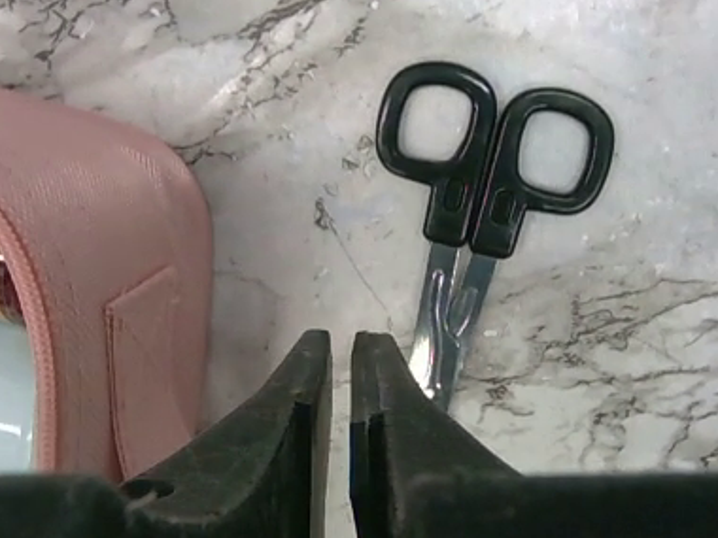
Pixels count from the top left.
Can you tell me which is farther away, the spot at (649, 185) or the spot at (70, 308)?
The spot at (649, 185)
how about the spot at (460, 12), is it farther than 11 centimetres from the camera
Yes
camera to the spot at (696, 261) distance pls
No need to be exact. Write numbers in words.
Twenty centimetres
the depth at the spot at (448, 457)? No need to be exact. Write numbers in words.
Eight centimetres
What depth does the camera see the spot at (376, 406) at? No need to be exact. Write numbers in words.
Ten centimetres
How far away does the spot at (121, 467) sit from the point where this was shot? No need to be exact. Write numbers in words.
Seventeen centimetres
